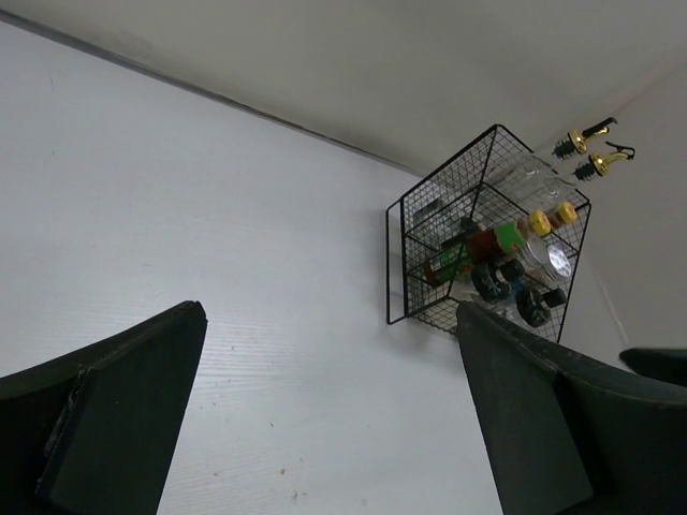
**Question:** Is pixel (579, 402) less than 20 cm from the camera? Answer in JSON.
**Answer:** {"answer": true}

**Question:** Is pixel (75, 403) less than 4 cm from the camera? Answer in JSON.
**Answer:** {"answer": false}

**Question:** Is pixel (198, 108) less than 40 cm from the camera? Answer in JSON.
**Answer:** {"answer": false}

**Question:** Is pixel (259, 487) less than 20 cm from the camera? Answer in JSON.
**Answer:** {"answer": false}

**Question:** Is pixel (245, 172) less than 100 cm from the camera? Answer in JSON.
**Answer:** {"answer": true}

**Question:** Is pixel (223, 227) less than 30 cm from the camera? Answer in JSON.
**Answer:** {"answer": false}

